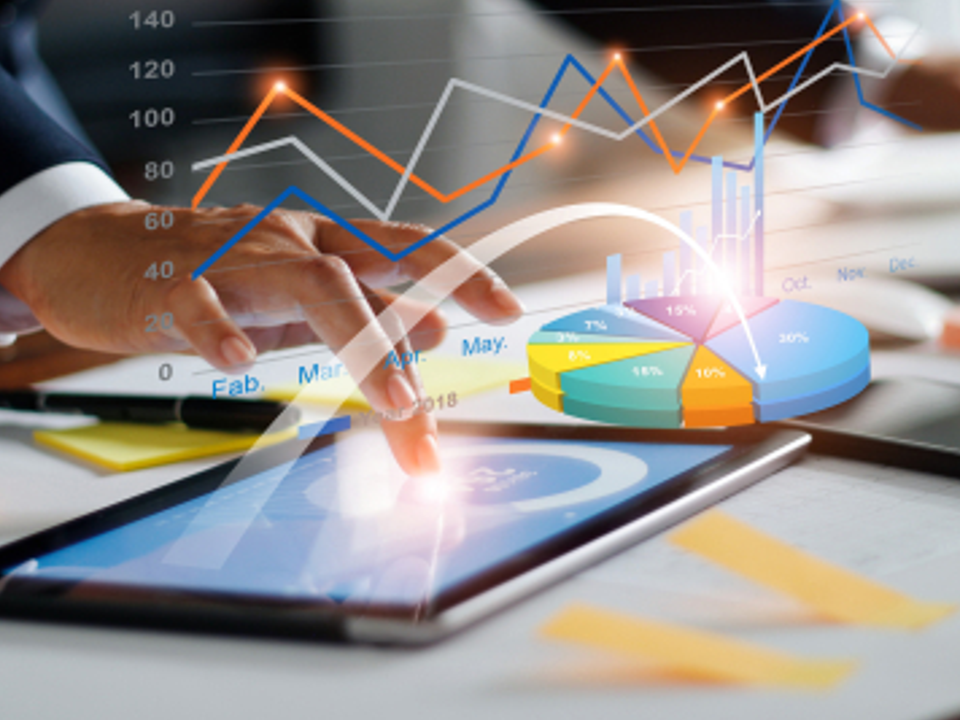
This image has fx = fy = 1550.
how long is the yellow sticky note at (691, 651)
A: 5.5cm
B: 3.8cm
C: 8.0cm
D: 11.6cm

C

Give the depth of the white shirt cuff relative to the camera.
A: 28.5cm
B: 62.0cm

B

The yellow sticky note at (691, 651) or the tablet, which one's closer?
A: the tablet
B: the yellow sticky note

B

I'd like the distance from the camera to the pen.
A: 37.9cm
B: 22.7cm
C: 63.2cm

C

